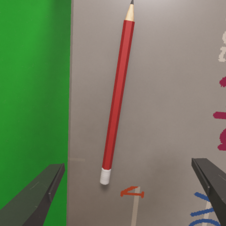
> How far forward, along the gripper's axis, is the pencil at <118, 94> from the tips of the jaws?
~2.0 in
